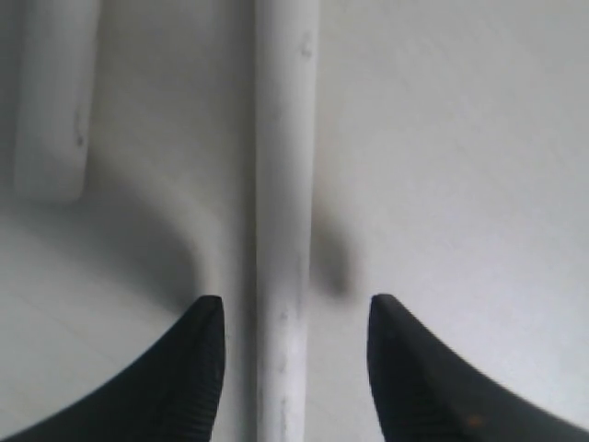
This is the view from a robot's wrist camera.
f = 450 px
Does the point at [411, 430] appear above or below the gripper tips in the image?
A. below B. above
A.
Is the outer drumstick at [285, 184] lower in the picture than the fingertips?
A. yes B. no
B.
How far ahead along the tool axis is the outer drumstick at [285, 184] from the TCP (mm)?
10 millimetres
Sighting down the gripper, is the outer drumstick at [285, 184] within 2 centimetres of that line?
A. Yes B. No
B.
